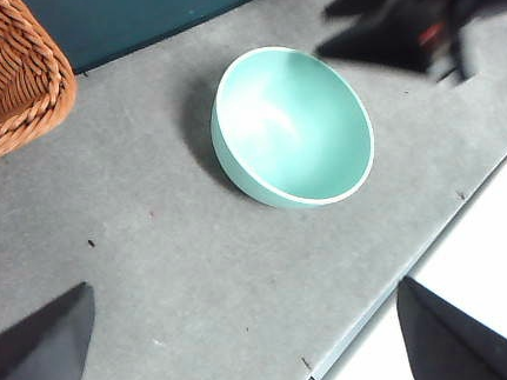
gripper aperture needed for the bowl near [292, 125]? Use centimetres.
12.0 cm

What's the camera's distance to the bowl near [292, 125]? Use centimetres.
42.7 cm

